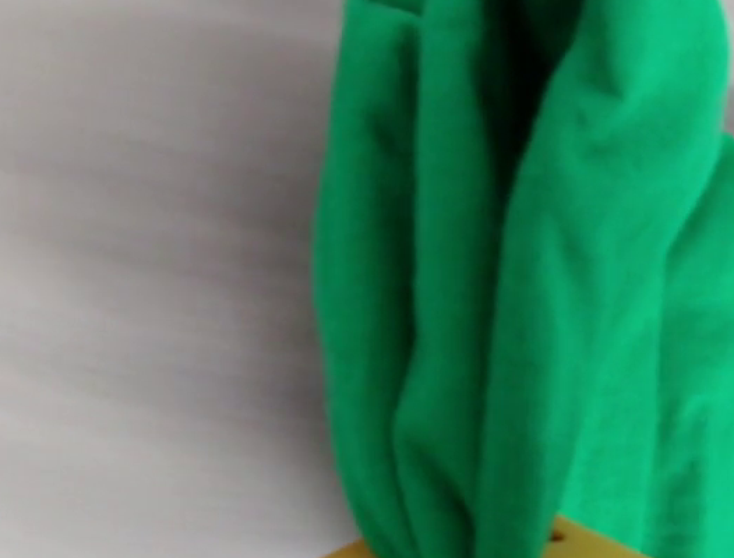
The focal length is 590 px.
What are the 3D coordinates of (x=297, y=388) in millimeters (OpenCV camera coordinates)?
(-19, 29, 153)

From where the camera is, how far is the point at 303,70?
0.151 metres

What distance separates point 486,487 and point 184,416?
4.26 inches

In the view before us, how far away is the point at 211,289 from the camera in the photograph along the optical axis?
147mm

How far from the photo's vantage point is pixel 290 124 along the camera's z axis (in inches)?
5.94

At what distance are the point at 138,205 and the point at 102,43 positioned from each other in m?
0.046

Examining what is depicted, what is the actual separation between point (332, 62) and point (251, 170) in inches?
1.46

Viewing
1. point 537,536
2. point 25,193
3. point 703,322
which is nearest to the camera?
point 537,536

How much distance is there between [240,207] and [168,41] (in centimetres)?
5.0

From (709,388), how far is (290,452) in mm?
132

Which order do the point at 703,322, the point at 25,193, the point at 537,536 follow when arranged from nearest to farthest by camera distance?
the point at 537,536 → the point at 25,193 → the point at 703,322

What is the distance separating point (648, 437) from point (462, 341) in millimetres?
126

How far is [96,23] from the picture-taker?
5.36 inches

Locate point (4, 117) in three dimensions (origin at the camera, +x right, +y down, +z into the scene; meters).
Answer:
(-0.102, -0.041, 0.131)

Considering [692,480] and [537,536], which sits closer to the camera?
[537,536]

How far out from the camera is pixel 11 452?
13.3 cm

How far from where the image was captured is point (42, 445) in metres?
0.135

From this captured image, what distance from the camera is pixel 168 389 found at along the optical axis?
0.144 meters

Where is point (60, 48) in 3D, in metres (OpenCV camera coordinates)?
(-0.087, -0.061, 0.134)

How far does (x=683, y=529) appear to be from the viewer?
6.39 inches

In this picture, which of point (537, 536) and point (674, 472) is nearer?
point (537, 536)

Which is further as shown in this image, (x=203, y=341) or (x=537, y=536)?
(x=203, y=341)

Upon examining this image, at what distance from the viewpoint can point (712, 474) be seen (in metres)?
0.165
